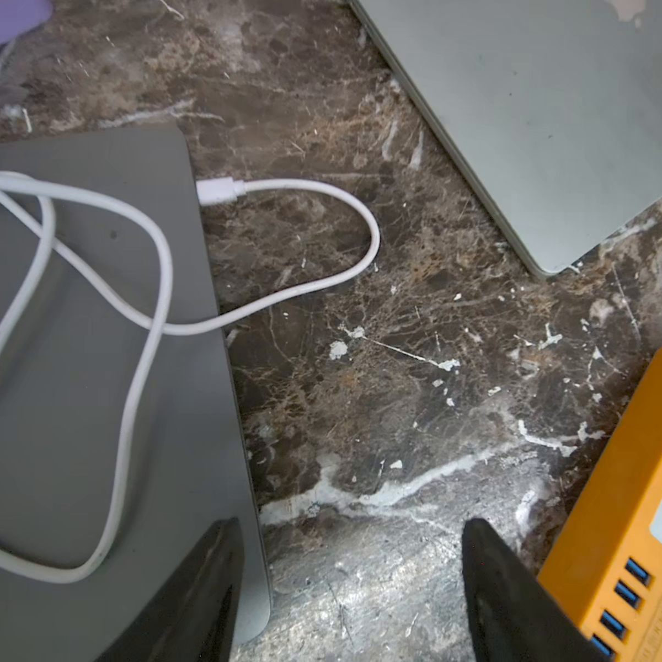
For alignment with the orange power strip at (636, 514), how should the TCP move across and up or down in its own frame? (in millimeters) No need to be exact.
119 right, 44 down
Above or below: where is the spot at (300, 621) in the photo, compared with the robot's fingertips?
below
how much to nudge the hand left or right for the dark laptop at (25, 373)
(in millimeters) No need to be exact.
129 left
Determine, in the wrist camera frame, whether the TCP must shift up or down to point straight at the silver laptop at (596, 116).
up
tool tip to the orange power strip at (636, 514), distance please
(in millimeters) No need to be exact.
134
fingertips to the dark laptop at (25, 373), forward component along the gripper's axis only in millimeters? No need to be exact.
62
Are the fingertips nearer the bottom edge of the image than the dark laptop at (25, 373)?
yes
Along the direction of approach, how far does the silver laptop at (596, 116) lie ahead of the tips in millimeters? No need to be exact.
174
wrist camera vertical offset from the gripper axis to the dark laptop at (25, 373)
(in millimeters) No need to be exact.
7 up
